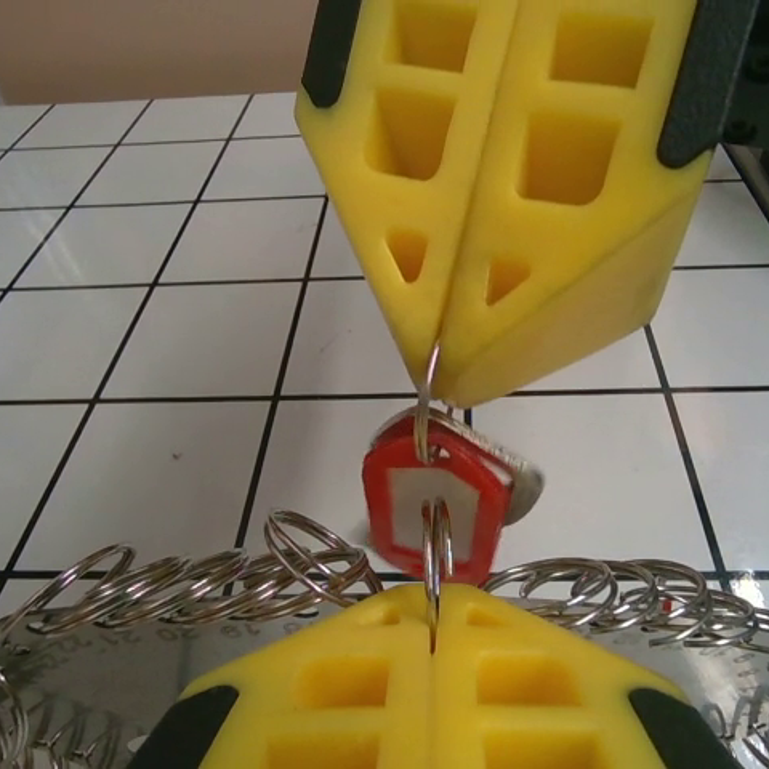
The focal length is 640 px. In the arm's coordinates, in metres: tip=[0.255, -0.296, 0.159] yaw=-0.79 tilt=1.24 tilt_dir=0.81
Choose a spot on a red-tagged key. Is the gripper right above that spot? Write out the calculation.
Red-tagged key: pixel (401, 484)
Going straight down, the gripper lands: below the image
Gap right in the image ≈ -0.004 m
Gap up in the image ≈ 0.017 m
Image right, in the arm's axes = (cos(yaw), sin(yaw)) = (cos(-0.79), sin(-0.79)) = (0.704, -0.710)
Image up, in the arm's axes = (-sin(yaw), cos(yaw)) = (0.710, 0.704)
Move = gap right * image right + gap up * image up = -0.004 * (0.704, -0.710) + 0.017 * (0.710, 0.704) = (0.009, 0.015) m
New position = tip + move = (0.255, -0.296) + (0.009, 0.015) = (0.264, -0.281) m
Length of the move = sqrt(0.009^2 + 0.015^2) = 0.017 m
Lined up (within 0.02 m)? 0.017 < 0.02, so yes
